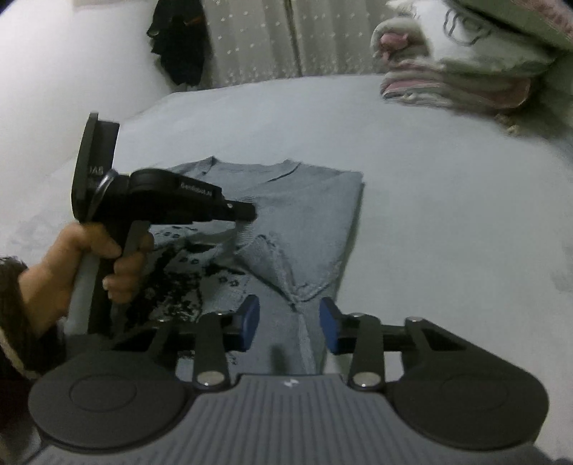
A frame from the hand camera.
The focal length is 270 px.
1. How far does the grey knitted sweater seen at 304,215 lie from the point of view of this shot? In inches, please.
10.6 inches
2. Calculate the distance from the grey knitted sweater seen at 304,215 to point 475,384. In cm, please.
23.4 centimeters
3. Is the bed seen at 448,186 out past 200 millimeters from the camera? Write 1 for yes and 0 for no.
1
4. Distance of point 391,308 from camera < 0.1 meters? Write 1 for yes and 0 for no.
0
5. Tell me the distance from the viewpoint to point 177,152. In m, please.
0.537 meters
